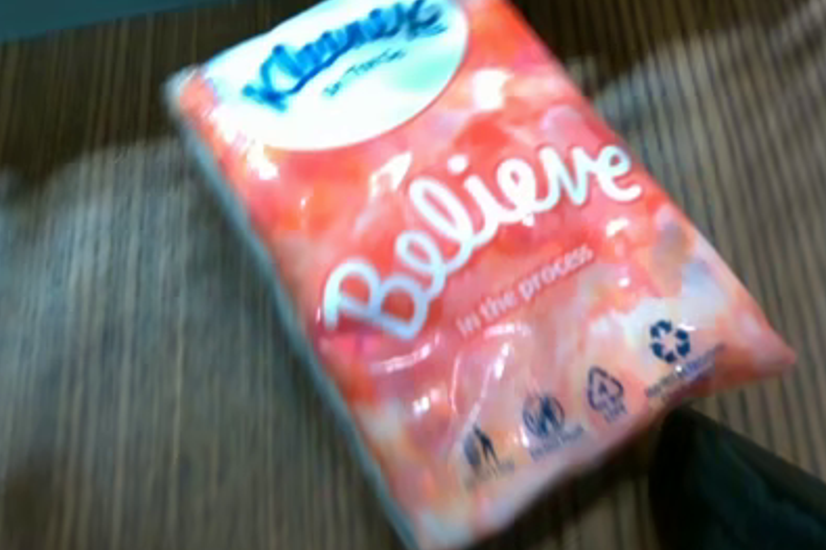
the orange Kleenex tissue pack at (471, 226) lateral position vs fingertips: 2.0 centimetres to the right
